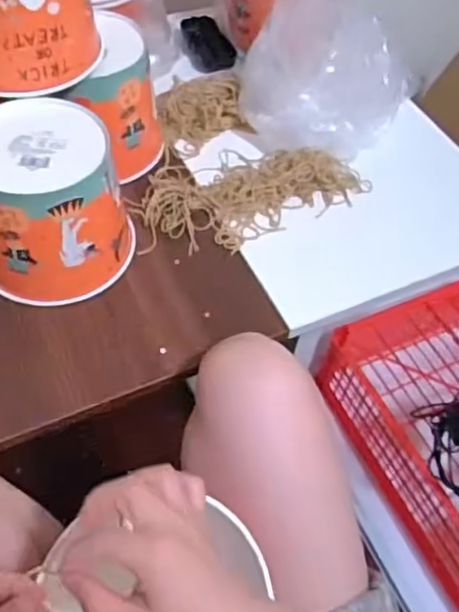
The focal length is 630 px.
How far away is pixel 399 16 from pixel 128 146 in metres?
1.055

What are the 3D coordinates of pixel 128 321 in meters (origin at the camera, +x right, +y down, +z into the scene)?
(-0.100, 0.015, 0.622)

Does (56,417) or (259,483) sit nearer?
(259,483)

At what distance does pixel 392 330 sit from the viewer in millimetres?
1024

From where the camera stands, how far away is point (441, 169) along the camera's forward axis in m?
0.834

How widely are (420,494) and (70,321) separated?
57.6 centimetres

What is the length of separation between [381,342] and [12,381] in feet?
2.060

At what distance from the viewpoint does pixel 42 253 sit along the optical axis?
57.0cm

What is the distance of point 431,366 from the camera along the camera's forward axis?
0.964 metres

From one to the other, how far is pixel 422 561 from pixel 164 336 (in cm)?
58.6

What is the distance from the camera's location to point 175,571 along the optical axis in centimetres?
37.1

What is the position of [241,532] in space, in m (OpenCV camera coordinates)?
(0.009, 0.161, 0.457)

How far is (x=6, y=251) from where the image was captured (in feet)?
1.867

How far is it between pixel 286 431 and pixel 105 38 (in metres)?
0.450

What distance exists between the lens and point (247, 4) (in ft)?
2.635

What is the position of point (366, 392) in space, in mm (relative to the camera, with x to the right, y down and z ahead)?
(208, 130, 962)

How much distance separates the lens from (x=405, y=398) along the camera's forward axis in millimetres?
923

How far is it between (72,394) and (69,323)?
78mm

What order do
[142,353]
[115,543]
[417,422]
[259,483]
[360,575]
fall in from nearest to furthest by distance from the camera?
[115,543] < [259,483] < [360,575] < [142,353] < [417,422]

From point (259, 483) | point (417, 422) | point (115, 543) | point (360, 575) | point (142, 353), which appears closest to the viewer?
point (115, 543)

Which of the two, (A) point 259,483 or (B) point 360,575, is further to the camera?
(B) point 360,575

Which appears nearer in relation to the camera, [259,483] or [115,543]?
[115,543]

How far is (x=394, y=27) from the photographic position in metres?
1.470
